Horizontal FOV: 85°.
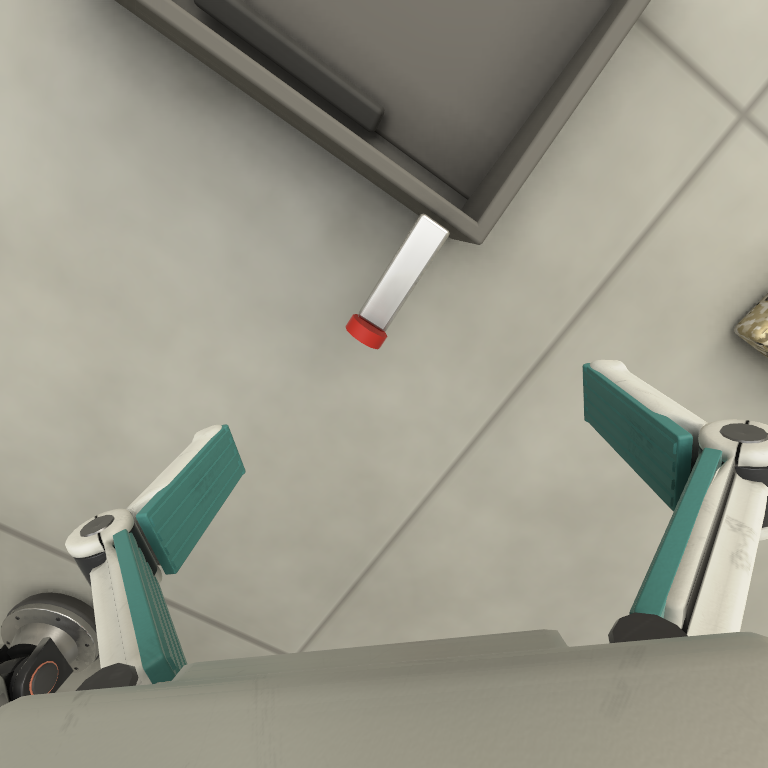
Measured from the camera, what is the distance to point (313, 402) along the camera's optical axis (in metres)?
0.340

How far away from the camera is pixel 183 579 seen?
1.350 feet

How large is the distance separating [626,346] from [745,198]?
11.9 cm

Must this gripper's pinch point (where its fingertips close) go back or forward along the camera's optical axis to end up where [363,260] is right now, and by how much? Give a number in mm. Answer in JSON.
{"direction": "forward", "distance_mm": 127}

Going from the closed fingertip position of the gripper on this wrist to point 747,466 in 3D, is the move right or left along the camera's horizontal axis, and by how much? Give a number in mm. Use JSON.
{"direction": "right", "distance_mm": 76}

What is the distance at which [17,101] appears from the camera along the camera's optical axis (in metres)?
0.268

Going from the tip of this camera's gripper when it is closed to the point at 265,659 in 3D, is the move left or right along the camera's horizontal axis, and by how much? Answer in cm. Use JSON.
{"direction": "left", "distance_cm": 2.4}

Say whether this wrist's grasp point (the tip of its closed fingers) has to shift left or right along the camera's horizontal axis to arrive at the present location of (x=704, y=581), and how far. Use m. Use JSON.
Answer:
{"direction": "right", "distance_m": 0.049}

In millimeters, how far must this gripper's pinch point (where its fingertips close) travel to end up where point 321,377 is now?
171

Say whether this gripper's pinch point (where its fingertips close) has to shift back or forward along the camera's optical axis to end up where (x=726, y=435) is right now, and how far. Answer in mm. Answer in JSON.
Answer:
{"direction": "back", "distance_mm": 73}

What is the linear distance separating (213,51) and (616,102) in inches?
9.37

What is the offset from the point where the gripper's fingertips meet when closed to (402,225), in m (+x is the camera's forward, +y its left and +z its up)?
(0.118, -0.006, 0.126)

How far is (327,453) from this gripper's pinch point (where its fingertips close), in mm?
198

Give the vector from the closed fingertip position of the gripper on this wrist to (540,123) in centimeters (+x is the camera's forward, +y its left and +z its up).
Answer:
(1.7, -6.4, 13.4)

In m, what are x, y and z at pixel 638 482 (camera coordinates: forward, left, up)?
(0.360, -0.221, -0.086)

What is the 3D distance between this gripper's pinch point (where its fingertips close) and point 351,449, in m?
0.191

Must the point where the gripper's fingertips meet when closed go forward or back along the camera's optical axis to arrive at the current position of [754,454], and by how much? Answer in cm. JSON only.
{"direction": "back", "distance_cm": 7.9}

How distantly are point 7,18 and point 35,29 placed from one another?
1.7 cm

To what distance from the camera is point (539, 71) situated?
21.8 cm

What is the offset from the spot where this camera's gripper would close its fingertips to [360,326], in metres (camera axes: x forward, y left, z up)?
(0.021, 0.018, 0.042)
